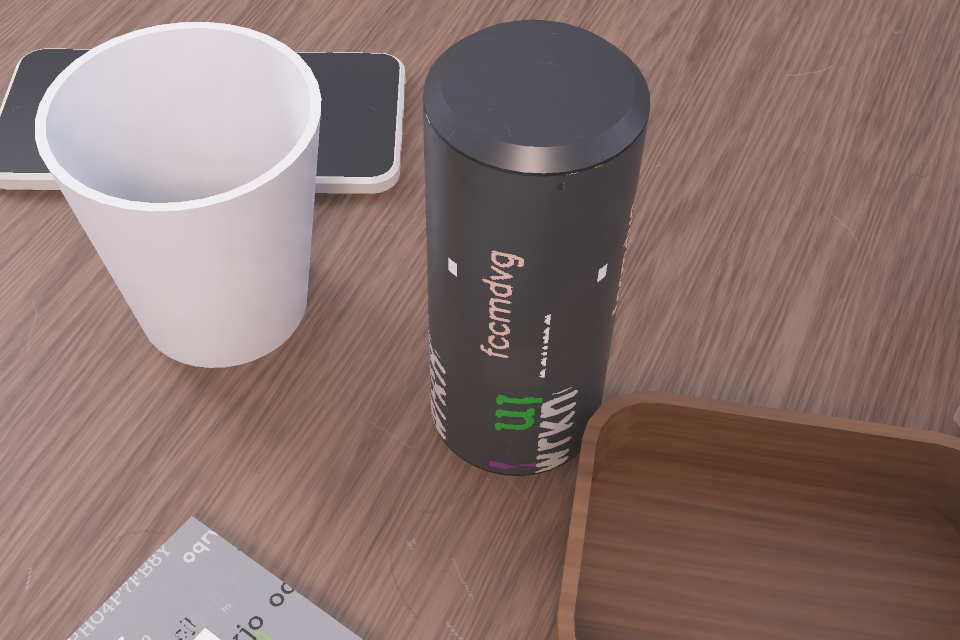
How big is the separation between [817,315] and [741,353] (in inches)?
1.29

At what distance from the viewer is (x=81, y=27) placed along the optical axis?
0.500 meters

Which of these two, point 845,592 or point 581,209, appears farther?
point 845,592

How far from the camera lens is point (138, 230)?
0.326 m

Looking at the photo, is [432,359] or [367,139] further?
[367,139]

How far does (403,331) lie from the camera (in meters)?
0.402

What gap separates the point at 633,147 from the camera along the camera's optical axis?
0.274 metres

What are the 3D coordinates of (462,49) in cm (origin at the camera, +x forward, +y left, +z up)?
(28.5, 0.4, 6.4)

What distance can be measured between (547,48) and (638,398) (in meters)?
0.109

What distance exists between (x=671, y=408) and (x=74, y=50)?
0.285 m

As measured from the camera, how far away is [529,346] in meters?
0.313

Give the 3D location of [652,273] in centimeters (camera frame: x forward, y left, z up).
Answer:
(42.0, -6.0, 1.6)

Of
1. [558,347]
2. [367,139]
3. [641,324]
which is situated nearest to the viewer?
[558,347]

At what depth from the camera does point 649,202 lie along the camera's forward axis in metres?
0.442

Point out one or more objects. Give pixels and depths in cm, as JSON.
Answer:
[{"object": "cup", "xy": [189, 146], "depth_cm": 39.4}]

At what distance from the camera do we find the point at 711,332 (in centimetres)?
40.4

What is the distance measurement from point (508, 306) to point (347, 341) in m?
0.111

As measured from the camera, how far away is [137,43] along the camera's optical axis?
36.4 centimetres
